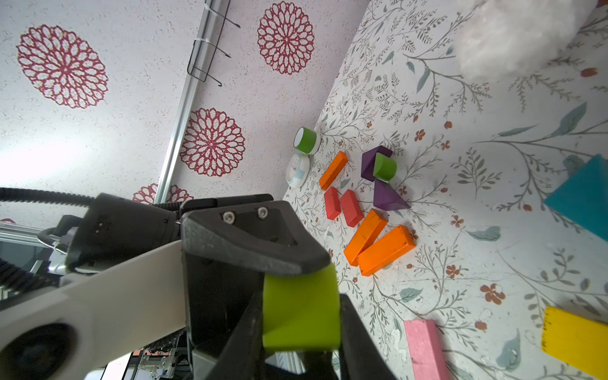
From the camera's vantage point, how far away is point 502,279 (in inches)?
7.43

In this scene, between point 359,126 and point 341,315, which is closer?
point 341,315

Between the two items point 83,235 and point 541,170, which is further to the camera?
point 541,170

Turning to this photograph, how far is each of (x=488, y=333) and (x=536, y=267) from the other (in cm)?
6.7

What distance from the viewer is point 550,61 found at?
0.200 m

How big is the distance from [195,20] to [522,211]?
736mm

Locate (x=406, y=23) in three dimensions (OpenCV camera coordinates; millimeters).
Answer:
(204, -296, 412)

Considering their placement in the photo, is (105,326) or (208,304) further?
(208,304)

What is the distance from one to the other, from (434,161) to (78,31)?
808mm

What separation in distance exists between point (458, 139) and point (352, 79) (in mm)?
350

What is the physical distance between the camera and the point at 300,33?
62.5cm

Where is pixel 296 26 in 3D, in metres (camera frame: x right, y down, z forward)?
(-0.014, -0.433, 0.616)

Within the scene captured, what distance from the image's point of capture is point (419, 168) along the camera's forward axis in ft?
0.971

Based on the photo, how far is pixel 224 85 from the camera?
627mm

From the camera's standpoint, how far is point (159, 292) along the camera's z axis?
0.116 metres

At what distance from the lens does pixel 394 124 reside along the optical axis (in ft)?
1.188

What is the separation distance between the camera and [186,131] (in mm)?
654
